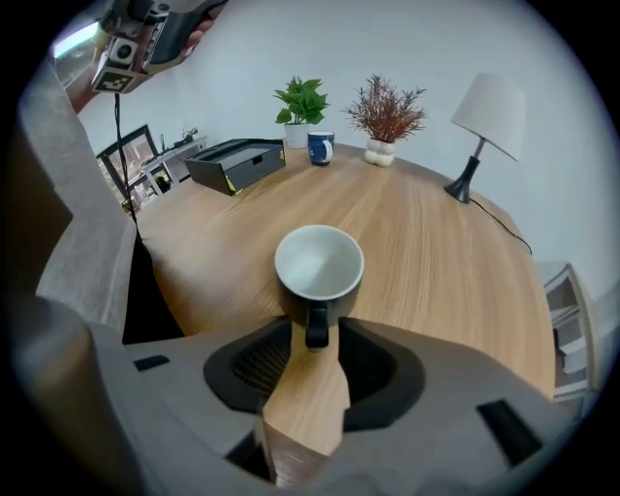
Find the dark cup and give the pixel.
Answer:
(318, 262)

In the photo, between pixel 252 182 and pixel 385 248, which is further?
pixel 252 182

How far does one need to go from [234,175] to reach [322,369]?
369mm

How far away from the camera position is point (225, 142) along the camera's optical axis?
0.401 m

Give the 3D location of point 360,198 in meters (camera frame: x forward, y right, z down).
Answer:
(0.287, 0.106, -0.097)

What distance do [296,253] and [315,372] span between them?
11.5cm

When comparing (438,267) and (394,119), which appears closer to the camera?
(438,267)

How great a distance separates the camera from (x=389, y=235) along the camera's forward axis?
0.217 m

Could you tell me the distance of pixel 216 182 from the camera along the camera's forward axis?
303 mm

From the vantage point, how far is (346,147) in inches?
21.88

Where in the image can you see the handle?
(316,338)

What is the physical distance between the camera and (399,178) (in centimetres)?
36.4

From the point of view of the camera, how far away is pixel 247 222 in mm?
243

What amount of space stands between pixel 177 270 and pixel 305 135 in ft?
1.993

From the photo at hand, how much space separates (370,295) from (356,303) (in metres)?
0.020

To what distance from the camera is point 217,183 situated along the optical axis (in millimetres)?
304

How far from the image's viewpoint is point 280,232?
0.737ft

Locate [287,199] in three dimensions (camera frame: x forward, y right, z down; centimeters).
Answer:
(28.7, -4.6, -9.3)

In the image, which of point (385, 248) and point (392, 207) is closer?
point (385, 248)
